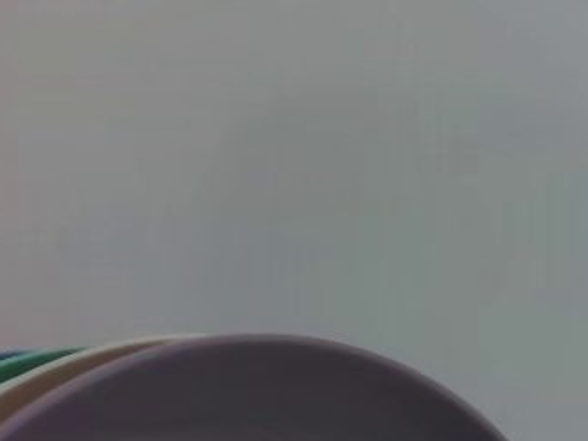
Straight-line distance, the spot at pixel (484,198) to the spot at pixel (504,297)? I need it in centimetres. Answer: Looks like 4.5 cm.
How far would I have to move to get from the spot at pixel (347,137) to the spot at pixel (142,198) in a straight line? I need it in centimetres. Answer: Just about 9.3 cm.
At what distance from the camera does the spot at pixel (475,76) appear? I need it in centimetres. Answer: Close to 49.7 cm.
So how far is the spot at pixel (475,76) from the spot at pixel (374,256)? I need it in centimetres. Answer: Roughly 9.6 cm.
